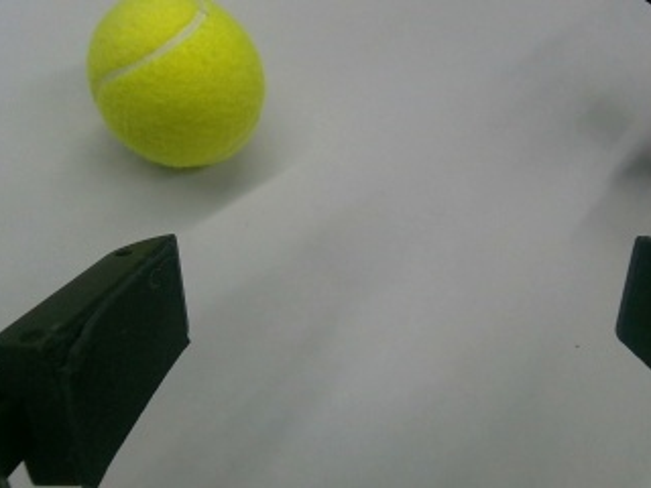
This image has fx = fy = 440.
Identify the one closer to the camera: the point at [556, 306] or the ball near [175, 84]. The nearer one is the ball near [175, 84].
